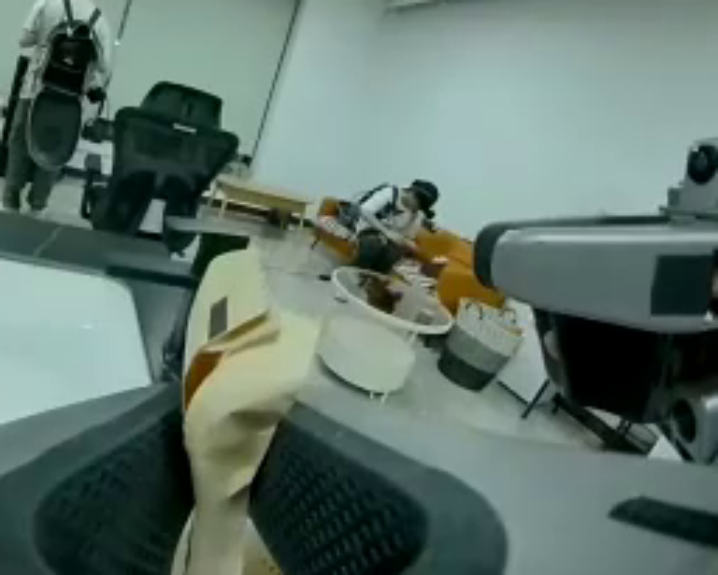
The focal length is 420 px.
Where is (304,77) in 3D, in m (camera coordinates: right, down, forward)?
(-0.515, -2.328, 4.351)

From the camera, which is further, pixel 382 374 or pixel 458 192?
pixel 458 192

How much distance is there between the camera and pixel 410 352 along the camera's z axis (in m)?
2.326

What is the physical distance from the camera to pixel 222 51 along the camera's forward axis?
3.834m

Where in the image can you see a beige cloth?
(242, 360)

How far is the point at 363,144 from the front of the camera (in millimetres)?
4766

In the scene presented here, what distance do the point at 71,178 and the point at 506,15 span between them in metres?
4.287

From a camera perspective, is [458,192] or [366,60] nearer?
[458,192]

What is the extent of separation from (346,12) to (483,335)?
12.431ft

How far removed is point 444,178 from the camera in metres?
3.886

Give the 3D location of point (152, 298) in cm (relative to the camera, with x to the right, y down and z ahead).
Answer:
(-32.4, 2.9, 63.3)

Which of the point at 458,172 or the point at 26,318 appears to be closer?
the point at 26,318

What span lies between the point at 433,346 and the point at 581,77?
2.200 m

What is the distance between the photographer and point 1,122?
2.847 metres

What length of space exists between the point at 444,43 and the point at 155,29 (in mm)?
2954

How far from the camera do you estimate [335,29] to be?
14.038ft

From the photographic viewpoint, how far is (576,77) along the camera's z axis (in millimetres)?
2933

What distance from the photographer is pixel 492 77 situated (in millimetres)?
3496
